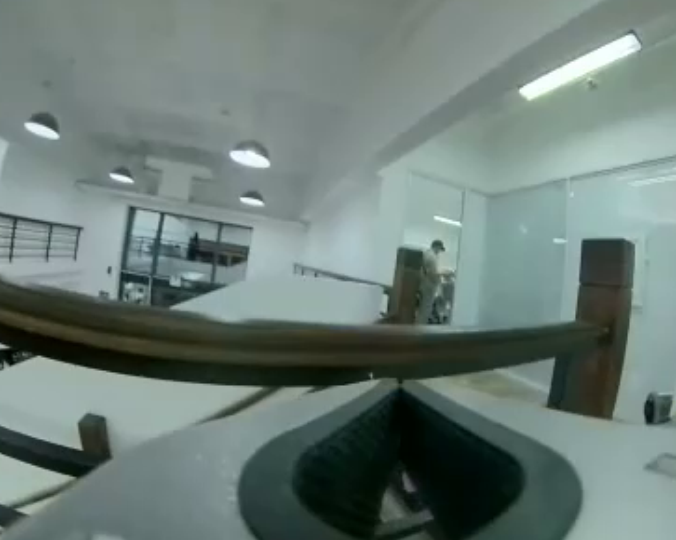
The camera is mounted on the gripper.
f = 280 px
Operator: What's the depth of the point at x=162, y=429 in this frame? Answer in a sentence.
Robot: In this image, the depth of the point at x=162, y=429 is roughly 5.2 feet.
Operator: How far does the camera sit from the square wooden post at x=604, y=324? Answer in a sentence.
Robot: The depth of the square wooden post at x=604, y=324 is 2.0 feet.
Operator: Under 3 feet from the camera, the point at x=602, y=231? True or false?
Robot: false
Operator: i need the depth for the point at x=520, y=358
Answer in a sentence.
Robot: From the viewpoint of this photo, the point at x=520, y=358 is 1.5 feet away.
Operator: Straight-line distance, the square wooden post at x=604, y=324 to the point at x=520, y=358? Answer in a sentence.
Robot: In the real scene, the square wooden post at x=604, y=324 and the point at x=520, y=358 are separated by 1.5 feet, point to point.
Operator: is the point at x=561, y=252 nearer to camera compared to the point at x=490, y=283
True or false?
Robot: true
